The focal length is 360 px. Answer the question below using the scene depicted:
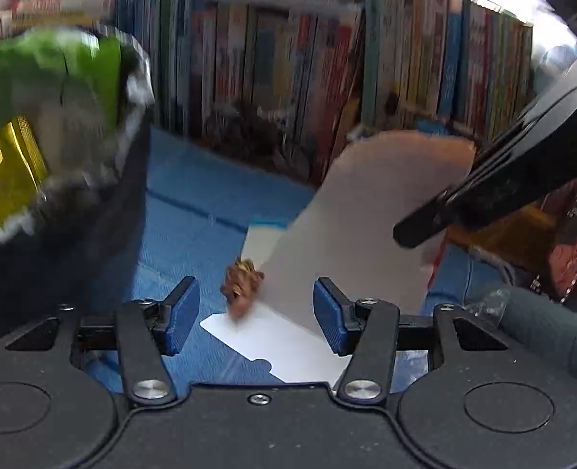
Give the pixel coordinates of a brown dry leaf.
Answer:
(241,285)

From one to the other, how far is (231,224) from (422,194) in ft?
0.881

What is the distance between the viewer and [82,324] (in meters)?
0.085

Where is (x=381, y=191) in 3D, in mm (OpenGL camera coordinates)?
(59, 26, -223)

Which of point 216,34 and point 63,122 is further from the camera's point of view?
point 216,34

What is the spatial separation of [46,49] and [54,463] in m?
0.309

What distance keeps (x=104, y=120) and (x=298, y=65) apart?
0.286 metres

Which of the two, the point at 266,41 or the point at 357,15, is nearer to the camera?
the point at 357,15

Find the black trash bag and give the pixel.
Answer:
(72, 248)

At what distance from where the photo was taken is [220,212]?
44.0 centimetres

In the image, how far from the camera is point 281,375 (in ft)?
0.996

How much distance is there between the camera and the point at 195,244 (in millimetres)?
398

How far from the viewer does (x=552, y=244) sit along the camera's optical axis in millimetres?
402

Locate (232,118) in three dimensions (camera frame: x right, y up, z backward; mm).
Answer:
(-76, 159, -475)

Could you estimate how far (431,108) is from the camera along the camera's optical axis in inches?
16.92

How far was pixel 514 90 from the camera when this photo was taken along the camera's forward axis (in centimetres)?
37.3

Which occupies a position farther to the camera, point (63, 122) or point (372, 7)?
point (372, 7)

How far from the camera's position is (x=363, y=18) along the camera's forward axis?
369mm

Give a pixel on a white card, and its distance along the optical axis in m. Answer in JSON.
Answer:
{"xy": [286, 342], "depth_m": 0.324}

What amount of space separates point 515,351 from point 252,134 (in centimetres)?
45.2
